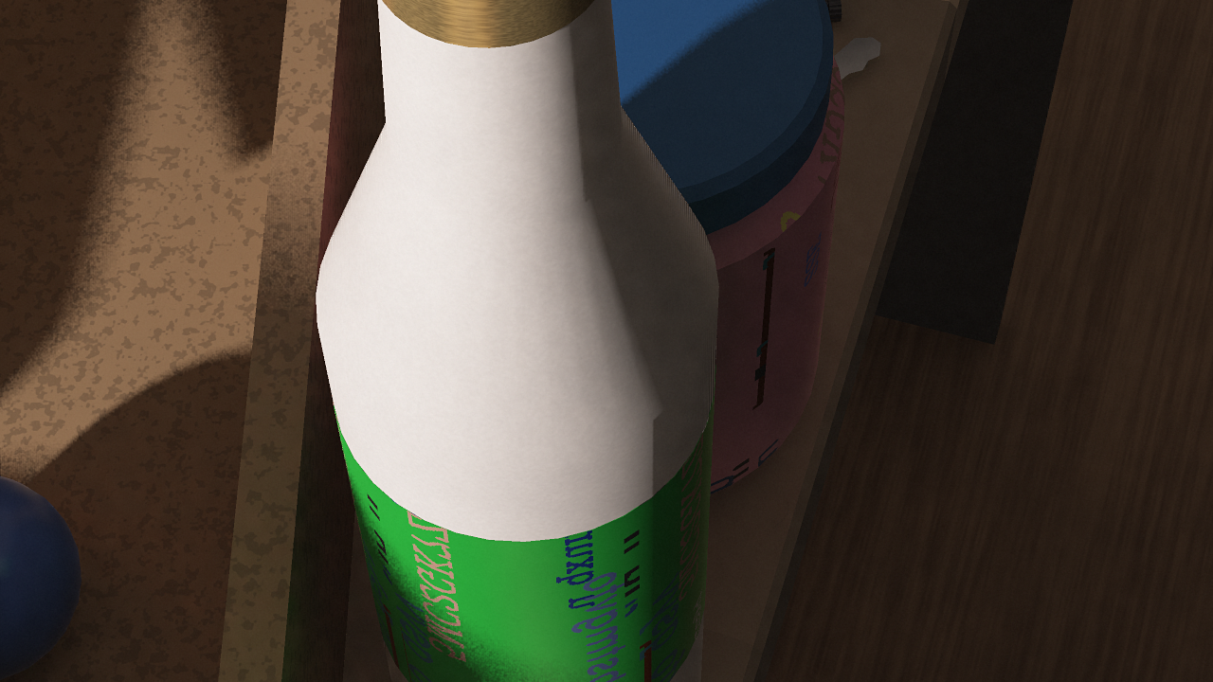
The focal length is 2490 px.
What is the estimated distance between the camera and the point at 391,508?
1.250 feet

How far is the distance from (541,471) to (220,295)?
19.3 cm

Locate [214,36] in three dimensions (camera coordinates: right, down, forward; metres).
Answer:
(-0.090, -0.070, 0.570)

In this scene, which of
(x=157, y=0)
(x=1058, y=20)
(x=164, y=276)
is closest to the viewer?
(x=164, y=276)

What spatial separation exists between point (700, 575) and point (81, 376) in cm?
16.0

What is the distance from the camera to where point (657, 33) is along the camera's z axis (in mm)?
434

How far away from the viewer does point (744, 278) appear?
43.9cm

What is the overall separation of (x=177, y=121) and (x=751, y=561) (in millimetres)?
166

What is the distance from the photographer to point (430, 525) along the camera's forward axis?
377 mm

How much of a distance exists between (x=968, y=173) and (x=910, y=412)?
0.575ft

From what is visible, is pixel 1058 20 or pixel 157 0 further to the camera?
pixel 1058 20

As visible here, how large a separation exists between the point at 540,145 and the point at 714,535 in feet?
0.658

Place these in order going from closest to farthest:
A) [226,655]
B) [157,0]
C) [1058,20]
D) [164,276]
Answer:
1. [226,655]
2. [164,276]
3. [157,0]
4. [1058,20]

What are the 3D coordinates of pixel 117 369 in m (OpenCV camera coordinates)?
(-0.103, 0.006, 0.523)

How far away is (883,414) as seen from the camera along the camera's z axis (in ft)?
4.906

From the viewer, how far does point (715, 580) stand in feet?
1.635

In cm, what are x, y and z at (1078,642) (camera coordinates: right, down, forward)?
(26.8, 17.1, 141.4)

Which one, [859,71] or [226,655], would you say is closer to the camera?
[226,655]

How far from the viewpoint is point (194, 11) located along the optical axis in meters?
0.574

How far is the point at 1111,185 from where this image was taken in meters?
1.582

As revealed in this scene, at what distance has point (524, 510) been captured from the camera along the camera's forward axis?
1.200ft

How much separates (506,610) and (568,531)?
0.089 feet

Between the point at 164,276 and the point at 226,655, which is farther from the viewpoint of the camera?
the point at 164,276
